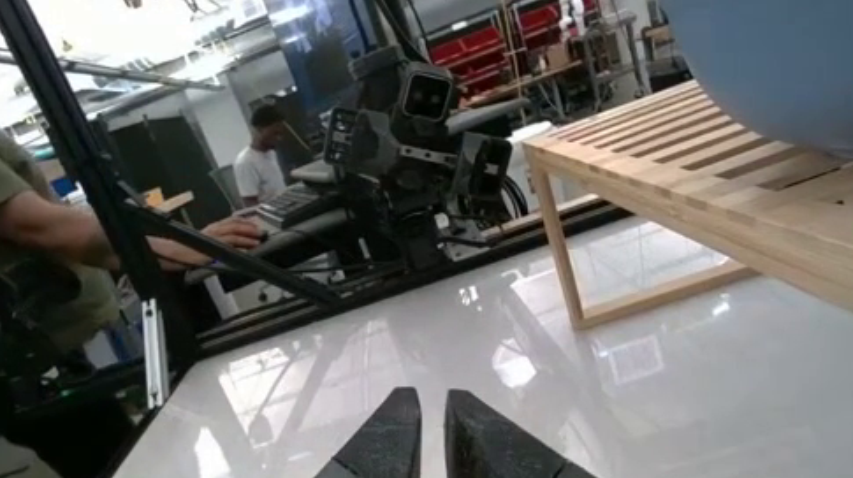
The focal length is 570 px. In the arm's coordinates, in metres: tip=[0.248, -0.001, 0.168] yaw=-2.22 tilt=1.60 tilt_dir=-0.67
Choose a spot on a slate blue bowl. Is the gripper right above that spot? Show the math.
Slate blue bowl: at (813, 69)
Where the gripper would land: below the picture
Offset right in the picture: about 0.129 m
Offset up in the picture: about 0.078 m
Picture right, in the arm's axes = (cos(yaw), sin(yaw)) = (cos(-2.22), sin(-2.22)) = (-0.605, -0.797)
Picture up, in the arm's axes = (-sin(yaw), cos(yaw)) = (0.797, -0.605)
Move = offset right * picture right + offset up * picture up = 0.129 * (-0.605, -0.797) + 0.078 * (0.797, -0.605) = (-0.016, -0.150) m
Target = tip + move = (0.248, -0.001) + (-0.016, -0.150) = (0.232, -0.151) m
Distance to move = sqrt((-0.016)^2 + (-0.150)^2) = 0.151 m
Lined up (within 0.02 m)? 0.151 >= 0.02, so no
